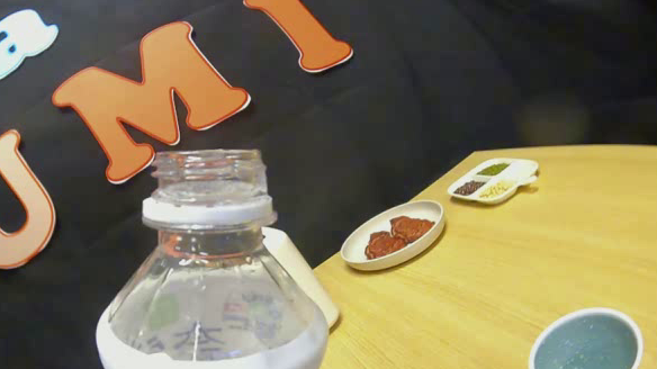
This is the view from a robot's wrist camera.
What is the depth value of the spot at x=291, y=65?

74.7 centimetres.

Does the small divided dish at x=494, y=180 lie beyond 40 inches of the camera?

No.

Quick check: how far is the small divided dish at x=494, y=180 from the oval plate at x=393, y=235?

23.2 centimetres.

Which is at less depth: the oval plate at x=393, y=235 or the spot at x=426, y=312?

The spot at x=426, y=312.

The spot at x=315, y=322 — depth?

8.5 centimetres.

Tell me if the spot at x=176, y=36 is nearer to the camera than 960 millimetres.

Yes.

